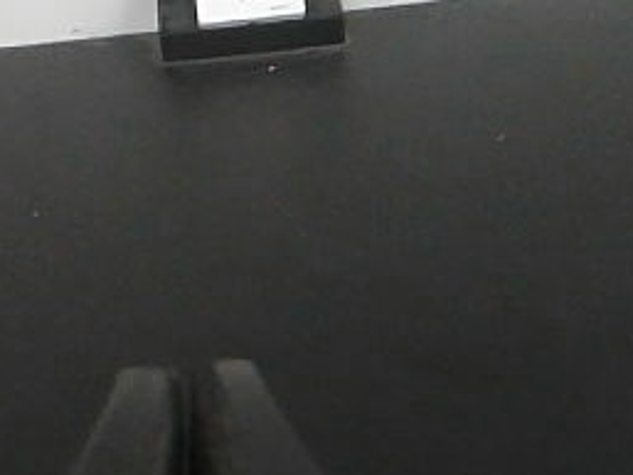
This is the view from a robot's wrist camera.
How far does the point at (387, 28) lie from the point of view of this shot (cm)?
I'd estimate 97.4 cm.
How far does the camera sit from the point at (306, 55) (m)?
Approximately 0.925 m.
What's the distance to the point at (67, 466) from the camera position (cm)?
It's about 49.7 cm away.
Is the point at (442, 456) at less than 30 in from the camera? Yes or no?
Yes.
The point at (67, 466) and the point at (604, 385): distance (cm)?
approx 22.7 cm
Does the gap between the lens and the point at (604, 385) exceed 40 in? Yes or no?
No.
